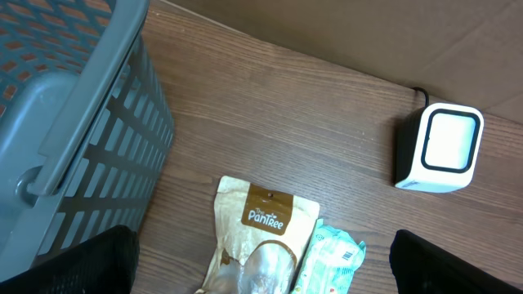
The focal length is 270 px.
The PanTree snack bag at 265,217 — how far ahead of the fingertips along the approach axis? 0.217 metres.
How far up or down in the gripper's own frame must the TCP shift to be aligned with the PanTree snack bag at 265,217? Down 0.177 metres.
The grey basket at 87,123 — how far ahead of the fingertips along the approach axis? 0.069 metres.
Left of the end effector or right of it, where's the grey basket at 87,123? Left.
